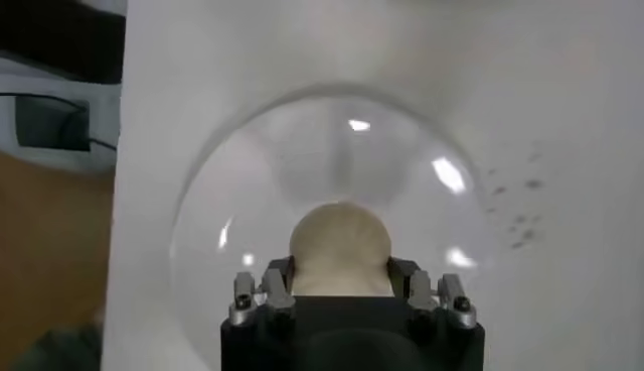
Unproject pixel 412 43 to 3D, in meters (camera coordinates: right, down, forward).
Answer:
(0.093, -0.154, 0.355)

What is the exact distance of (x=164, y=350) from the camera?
33.3 cm

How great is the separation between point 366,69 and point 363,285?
23.2 cm

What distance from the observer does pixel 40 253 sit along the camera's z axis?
0.992 meters

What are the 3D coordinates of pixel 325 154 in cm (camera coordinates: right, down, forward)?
(0.0, -3.3, 34.2)

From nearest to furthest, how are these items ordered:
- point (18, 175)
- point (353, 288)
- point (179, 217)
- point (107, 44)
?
point (353, 288), point (179, 217), point (107, 44), point (18, 175)

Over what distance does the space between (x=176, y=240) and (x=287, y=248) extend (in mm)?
108

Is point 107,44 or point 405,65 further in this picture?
point 107,44

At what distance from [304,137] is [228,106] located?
0.277 feet

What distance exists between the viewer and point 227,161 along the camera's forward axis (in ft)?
1.063

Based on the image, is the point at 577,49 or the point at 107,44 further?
the point at 107,44

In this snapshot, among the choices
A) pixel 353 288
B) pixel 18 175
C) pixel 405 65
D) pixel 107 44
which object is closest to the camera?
pixel 353 288

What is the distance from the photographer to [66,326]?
1.003 meters

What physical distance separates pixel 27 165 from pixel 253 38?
1050 mm

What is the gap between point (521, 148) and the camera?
0.368m

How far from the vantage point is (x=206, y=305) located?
33.1cm

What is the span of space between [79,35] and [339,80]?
2.301 feet

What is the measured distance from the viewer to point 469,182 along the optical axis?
0.360 meters

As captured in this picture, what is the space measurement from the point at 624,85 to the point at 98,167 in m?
1.061

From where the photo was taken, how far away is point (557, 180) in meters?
0.372

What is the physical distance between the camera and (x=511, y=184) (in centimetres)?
36.8

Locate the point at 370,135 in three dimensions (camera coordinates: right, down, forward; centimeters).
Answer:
(4.7, -5.3, 34.3)
